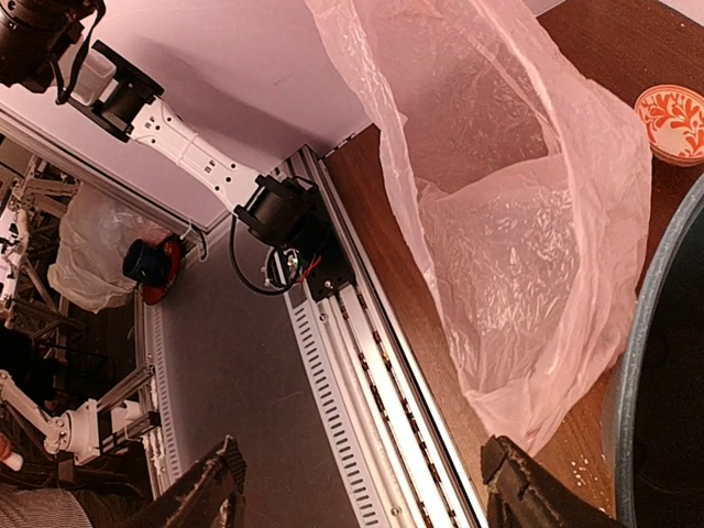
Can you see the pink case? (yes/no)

No.

Where in the image do you see a metal rail, and how far from the camera (in mm)? If it isn't there, say n/a.

x=363, y=363, 459 mm

